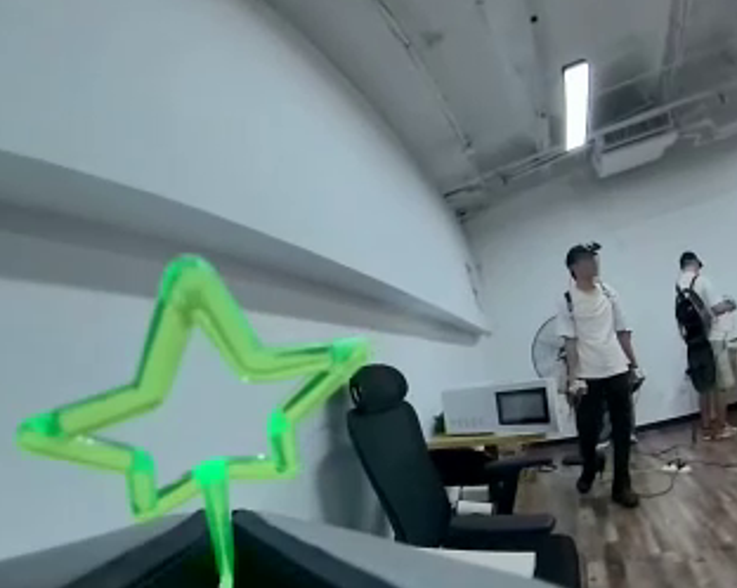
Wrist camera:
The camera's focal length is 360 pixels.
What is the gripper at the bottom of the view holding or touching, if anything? A green star-shaped outline
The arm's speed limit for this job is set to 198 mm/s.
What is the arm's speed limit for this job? 198 mm/s
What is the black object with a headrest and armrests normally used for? Sitting on
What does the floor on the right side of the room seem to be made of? It seems to be made of wood or wood-look planks.
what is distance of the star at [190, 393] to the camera 0.70 metres
